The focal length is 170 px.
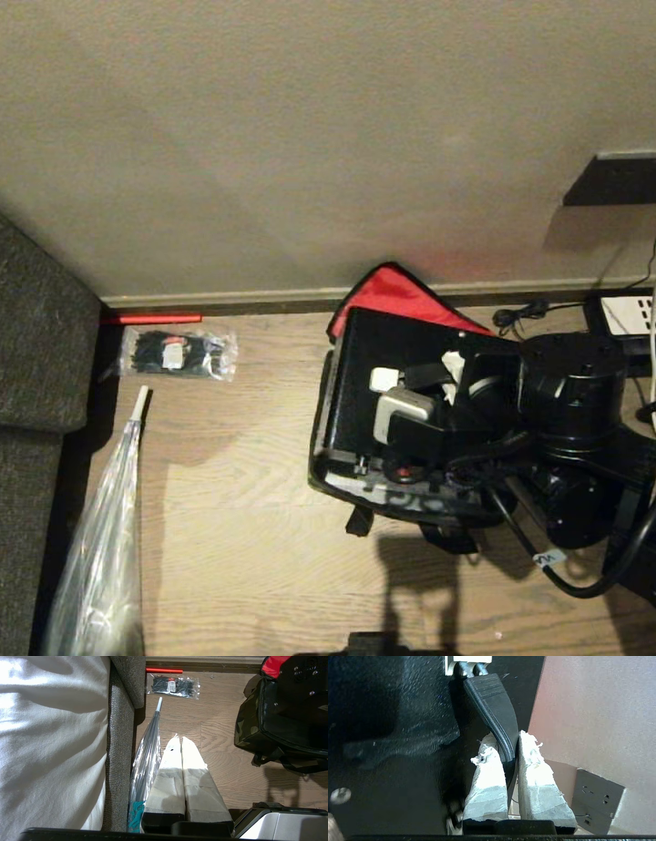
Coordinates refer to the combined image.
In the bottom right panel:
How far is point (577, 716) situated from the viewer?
304 mm

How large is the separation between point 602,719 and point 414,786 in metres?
0.288

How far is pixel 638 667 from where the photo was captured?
0.693ft

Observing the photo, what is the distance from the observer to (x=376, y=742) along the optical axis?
81mm

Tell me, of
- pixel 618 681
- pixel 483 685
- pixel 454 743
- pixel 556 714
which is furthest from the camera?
pixel 556 714

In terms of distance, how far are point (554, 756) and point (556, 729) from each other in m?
0.070

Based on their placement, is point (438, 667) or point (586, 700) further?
point (586, 700)

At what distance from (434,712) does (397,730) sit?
0.020 meters

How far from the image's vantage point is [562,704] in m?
0.315

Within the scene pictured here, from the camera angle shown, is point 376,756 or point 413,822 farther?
point 413,822

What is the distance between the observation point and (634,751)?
25.5 centimetres

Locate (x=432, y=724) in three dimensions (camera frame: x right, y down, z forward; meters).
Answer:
(-0.033, -0.013, 0.095)

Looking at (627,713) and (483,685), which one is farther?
(627,713)

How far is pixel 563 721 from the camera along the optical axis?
33.0 cm

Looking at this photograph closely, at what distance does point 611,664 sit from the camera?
233 mm

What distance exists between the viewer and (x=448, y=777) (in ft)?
0.408

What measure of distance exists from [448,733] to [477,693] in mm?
40

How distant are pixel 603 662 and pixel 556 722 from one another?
0.128 metres

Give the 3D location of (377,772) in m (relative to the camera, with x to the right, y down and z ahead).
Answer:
(-0.058, 0.012, 0.088)

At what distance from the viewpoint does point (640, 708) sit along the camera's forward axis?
22.8 centimetres

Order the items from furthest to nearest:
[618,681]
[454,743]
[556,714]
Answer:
[556,714], [618,681], [454,743]

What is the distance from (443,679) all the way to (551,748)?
0.340 metres

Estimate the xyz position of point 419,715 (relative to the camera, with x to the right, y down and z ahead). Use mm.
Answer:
(-37, -17, 88)
